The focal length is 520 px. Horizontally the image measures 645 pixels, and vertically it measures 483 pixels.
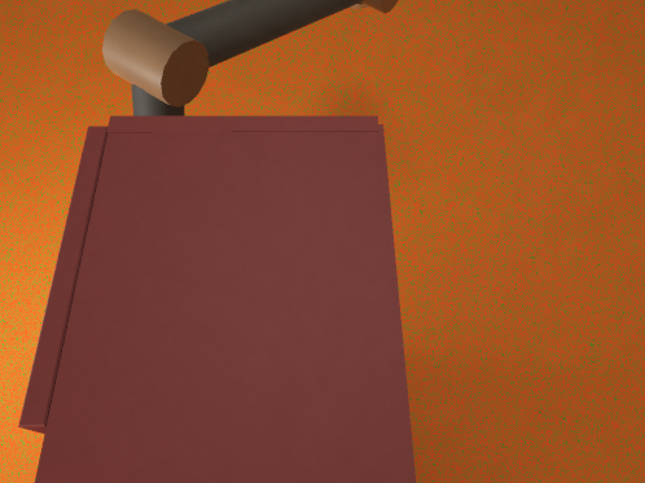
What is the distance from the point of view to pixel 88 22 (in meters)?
1.267

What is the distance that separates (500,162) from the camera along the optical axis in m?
1.090

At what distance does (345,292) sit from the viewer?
0.315m

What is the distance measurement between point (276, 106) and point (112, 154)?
0.830 metres

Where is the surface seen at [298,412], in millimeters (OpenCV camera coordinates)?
(-13, 94, 282)

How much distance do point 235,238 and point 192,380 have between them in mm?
91

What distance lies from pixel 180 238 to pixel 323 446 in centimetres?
15.4

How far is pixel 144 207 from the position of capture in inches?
13.44

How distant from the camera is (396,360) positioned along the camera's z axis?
0.970 ft

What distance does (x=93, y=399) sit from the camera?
11.24 inches

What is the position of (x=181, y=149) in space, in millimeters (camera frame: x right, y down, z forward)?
(-97, -64, 363)

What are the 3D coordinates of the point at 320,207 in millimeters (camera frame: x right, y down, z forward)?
(-1, -22, 342)

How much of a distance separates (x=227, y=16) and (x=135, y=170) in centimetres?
31.6

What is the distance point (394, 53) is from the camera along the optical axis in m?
1.233

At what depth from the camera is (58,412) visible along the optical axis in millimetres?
282

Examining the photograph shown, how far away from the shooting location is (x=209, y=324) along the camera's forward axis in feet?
1.001
